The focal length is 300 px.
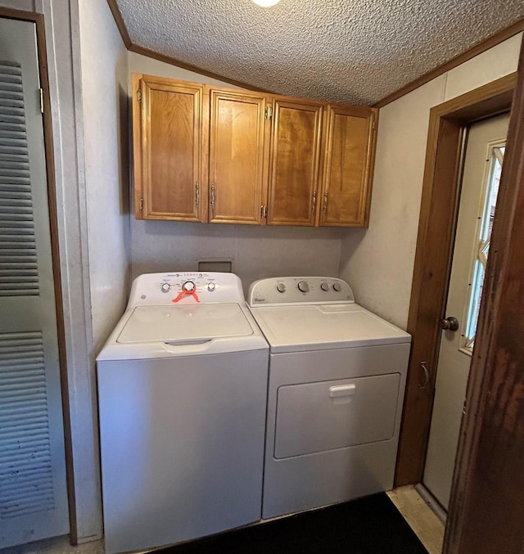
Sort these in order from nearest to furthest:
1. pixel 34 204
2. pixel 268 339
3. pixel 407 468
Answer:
pixel 34 204 < pixel 268 339 < pixel 407 468

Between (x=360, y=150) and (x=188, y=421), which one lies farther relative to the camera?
(x=360, y=150)

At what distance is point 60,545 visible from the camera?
4.46ft

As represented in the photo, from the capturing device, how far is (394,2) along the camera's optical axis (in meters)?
1.09

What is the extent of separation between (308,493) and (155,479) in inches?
30.3

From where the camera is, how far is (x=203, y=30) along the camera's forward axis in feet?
4.66

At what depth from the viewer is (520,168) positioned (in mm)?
390

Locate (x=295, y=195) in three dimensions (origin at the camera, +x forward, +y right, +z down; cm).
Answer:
(181, 20, -49)

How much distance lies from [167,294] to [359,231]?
1.34m

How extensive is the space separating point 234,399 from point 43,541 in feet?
3.63

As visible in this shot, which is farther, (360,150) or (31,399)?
(360,150)

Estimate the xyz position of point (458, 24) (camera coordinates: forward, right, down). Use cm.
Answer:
(115, 75, -96)

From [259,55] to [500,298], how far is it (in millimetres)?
1671

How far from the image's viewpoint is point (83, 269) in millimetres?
1186

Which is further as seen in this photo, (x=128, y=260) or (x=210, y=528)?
(x=128, y=260)

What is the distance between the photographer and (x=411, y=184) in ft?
5.25

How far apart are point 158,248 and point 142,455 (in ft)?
4.00

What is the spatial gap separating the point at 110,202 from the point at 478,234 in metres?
1.79

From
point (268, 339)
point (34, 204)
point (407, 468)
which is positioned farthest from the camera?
point (407, 468)

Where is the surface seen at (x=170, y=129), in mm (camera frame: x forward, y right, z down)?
(1567, -476, -769)

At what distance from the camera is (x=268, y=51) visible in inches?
59.4

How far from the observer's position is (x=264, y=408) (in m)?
1.37

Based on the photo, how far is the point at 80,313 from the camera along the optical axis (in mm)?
1199
